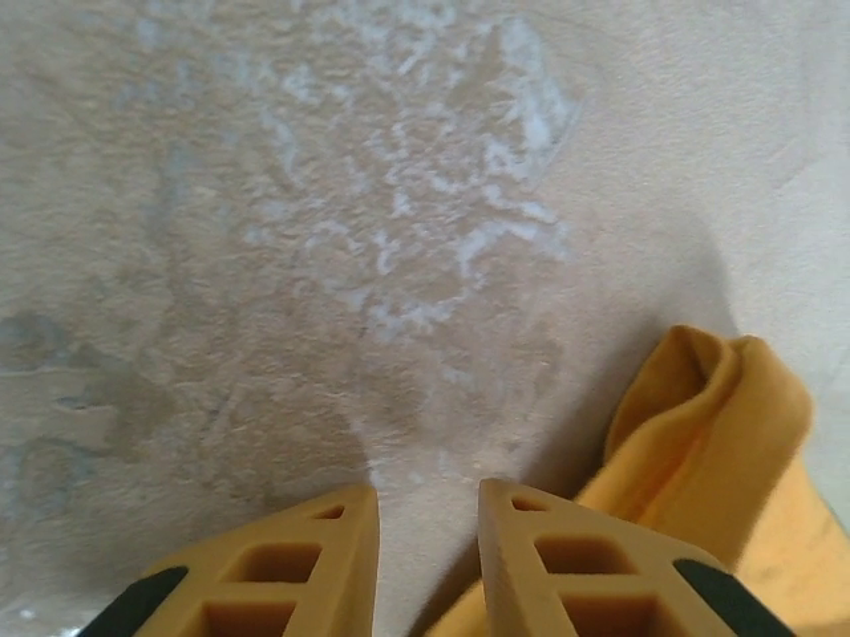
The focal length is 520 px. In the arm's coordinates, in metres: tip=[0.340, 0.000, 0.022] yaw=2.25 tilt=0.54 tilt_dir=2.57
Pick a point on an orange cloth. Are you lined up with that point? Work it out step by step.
Orange cloth: at (704, 467)
Spot straight below the gripper: (409, 488)
Offset right in the picture ≈ 0.059 m
Offset up in the picture ≈ -0.002 m
Picture right, in the arm's axes = (cos(yaw), sin(yaw)) = (cos(2.25), sin(2.25)) = (-0.628, 0.778)
Picture up, in the arm's axes = (-sin(yaw), cos(yaw)) = (-0.778, -0.628)
Move = offset right × picture right + offset up × picture up = 0.059 × (-0.628, 0.778) + (-0.002) × (-0.778, -0.628) = (-0.035, 0.047) m
New position = tip + move = (0.340, 0.000) + (-0.035, 0.047) = (0.305, 0.047) m
Distance to move = √((-0.035)² + 0.047²) = 0.059 m
Lined up (within 0.02 m)? 0.059 ≥ 0.02, so no
